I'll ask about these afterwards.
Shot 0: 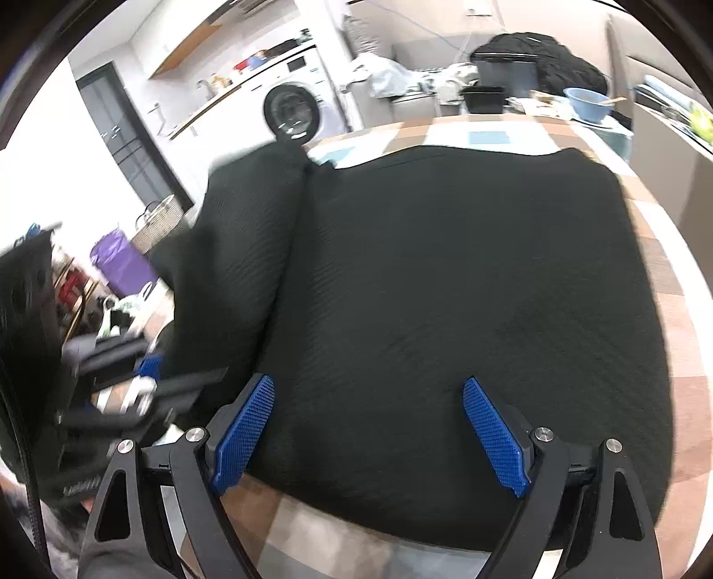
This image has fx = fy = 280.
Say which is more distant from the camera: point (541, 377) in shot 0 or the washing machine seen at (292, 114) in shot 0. The washing machine seen at (292, 114) in shot 0.
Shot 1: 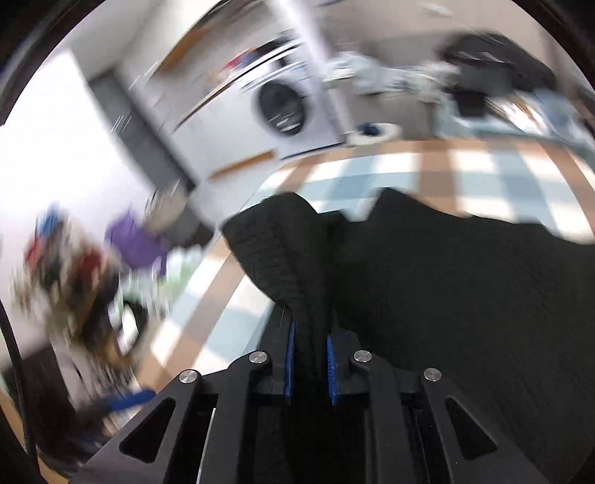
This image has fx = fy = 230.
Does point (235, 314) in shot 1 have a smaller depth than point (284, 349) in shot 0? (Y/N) N.
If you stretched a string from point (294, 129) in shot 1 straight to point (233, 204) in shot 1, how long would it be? 88.8 cm.
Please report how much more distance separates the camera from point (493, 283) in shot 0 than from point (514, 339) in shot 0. 2.1 cm.
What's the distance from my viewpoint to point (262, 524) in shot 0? 12.5 cm.
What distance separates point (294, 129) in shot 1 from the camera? 182.1 cm.
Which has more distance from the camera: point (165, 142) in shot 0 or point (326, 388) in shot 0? Point (165, 142) in shot 0.
